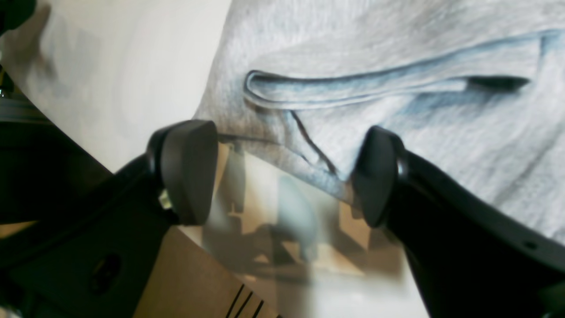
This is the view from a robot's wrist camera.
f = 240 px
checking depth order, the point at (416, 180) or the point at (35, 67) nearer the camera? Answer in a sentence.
That's the point at (416, 180).
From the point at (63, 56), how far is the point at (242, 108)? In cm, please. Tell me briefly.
27.3 centimetres
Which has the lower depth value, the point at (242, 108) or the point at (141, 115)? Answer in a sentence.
The point at (242, 108) is closest.
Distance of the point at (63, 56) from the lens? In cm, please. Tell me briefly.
Looks like 26.7 centimetres.
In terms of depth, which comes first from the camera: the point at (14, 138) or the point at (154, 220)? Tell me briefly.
Should be the point at (154, 220).
